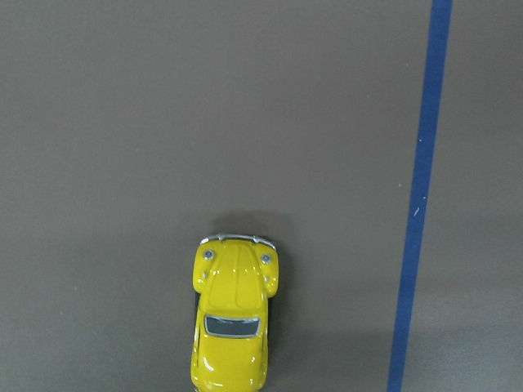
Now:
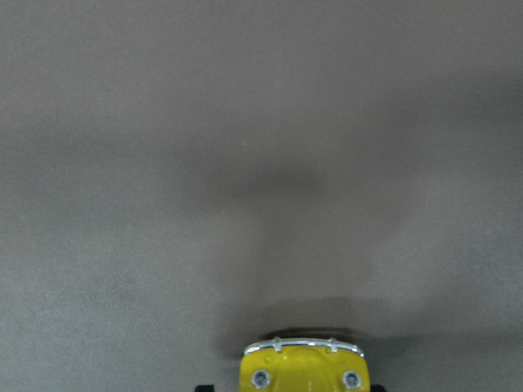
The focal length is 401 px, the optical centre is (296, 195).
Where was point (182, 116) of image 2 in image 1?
[175, 86]
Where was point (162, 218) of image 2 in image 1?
[156, 149]
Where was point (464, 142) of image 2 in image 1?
[326, 108]
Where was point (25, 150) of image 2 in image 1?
[84, 102]
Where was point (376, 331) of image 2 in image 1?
[287, 242]
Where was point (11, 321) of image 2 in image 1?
[44, 226]
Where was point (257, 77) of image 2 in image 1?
[216, 66]
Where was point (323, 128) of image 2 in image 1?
[250, 96]
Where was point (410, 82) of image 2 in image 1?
[294, 73]
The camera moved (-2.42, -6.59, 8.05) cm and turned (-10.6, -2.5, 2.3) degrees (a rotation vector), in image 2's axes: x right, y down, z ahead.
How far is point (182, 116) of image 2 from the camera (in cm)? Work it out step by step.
Match in image 1: (175, 86)
Lens distortion: small
Corrected for the turn = (175, 86) rotated by (10.6, 2.5, -2.3) degrees = (180, 8)
Disparity in y = 8 - 116 = -108 px
Pixels from centre = 8 - 195 = -187 px
Depth = (focal length * move down - pixels from centre * move ahead) / disparity = (401 * (-6.59) - (-187) * 8.05) / (-108) = (-2642.59 - (-1505.35)) / (-108) = -1137.24 / (-108) = 10.5 cm
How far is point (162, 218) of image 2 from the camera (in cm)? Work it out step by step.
Match in image 1: (156, 149)
Lens distortion: small
Corrected for the turn = (156, 149) rotated by (10.6, 2.5, -2.3) degrees = (167, 78)
Disparity in y = 78 - 218 = -140 px
Pixels from centre = 78 - 195 = -117 px
Depth = (focal length * move down - pixels from centre * move ahead) / disparity = (401 * (-6.59) - (-117) * 8.05) / (-140) = (-2642.59 - (-941.85)) / (-140) = -1700.74 / (-140) = 12.1 cm
